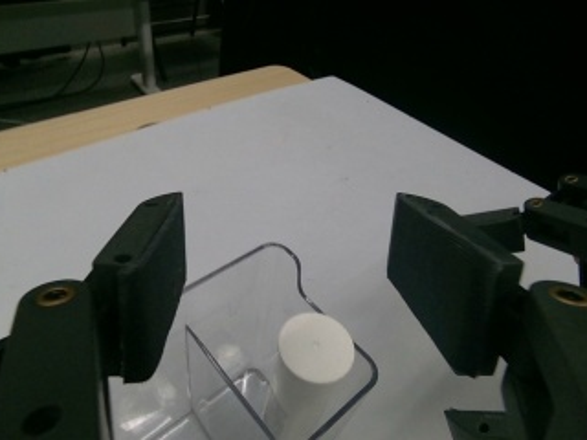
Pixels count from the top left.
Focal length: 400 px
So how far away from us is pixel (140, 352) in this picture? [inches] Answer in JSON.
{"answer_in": 3.0}

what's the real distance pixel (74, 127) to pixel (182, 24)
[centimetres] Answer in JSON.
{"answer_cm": 200.6}

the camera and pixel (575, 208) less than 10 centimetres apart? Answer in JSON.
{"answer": false}

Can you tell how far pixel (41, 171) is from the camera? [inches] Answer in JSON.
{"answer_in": 12.3}

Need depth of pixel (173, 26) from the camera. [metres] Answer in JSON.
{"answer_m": 2.084}

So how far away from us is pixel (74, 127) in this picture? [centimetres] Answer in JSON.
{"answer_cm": 39.9}

